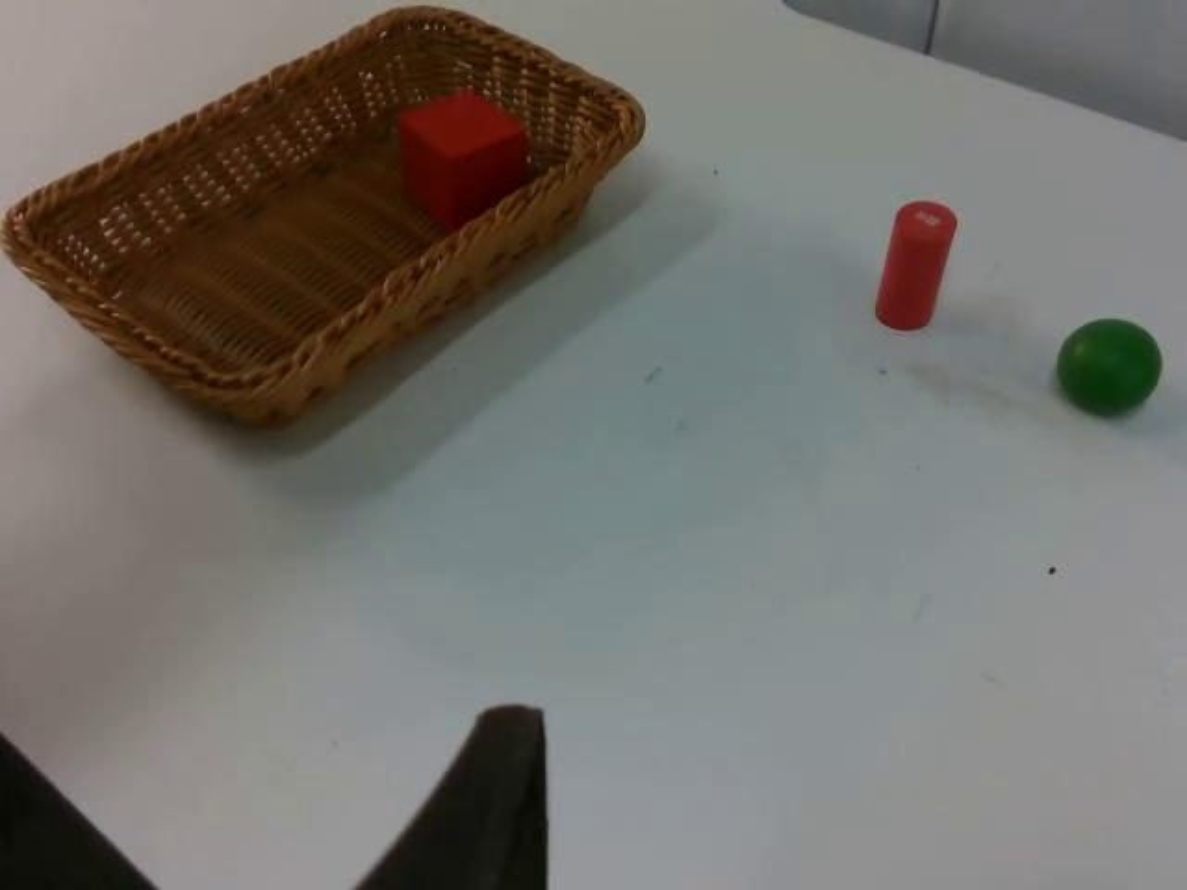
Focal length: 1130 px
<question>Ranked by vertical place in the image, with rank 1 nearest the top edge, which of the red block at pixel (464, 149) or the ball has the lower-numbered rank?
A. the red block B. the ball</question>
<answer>A.</answer>
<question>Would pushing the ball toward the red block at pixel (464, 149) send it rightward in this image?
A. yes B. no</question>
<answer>B.</answer>
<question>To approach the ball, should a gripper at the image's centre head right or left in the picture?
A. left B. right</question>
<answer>B.</answer>
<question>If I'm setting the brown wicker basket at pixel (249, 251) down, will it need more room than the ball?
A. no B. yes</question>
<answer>B.</answer>
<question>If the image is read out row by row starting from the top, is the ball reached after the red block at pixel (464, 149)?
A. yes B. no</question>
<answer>A.</answer>
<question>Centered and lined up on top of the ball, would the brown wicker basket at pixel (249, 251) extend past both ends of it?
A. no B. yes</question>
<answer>B.</answer>
